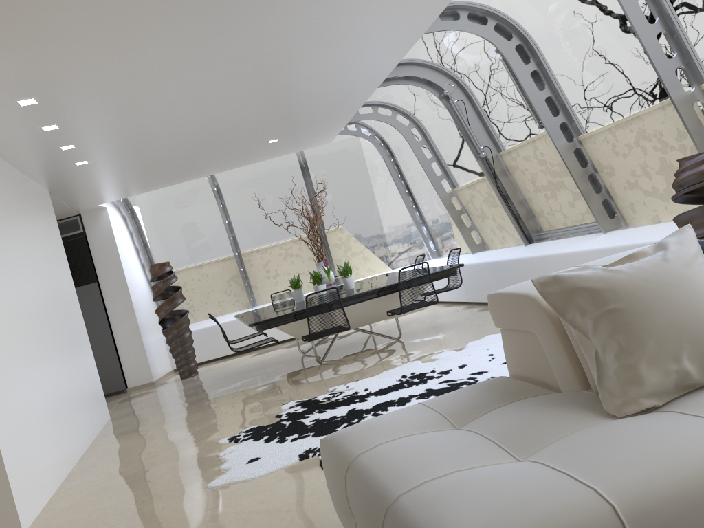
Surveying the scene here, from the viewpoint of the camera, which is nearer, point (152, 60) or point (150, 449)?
point (152, 60)

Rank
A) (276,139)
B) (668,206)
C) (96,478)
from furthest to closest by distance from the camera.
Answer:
(276,139) > (668,206) > (96,478)

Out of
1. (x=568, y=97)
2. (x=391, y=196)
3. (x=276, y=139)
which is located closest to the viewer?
(x=568, y=97)

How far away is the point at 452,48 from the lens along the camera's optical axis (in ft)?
22.5

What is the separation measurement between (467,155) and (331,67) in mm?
3237

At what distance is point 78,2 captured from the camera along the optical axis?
335 cm

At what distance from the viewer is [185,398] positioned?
7.49 meters

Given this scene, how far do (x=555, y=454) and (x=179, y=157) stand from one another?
22.1 feet

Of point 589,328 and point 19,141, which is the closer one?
point 589,328

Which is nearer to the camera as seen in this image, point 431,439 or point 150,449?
point 431,439

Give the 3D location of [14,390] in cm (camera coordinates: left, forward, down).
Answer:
(243, 440, 91)

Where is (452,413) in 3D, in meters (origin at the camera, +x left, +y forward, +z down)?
(-0.39, 2.37, 0.58)

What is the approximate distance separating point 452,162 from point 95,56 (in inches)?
224

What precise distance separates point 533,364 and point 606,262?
23.1 inches

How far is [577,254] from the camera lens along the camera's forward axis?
6.24m

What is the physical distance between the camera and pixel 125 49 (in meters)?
4.10

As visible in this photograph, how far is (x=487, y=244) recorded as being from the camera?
30.0 feet

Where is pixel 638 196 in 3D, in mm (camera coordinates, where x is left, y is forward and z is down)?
(-2737, 5827, -641)

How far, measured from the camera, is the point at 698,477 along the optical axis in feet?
4.77

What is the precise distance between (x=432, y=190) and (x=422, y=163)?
0.98m

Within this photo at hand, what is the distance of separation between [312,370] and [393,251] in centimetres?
445

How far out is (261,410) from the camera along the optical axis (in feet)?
18.4

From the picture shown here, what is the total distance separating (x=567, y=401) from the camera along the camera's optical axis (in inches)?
82.8
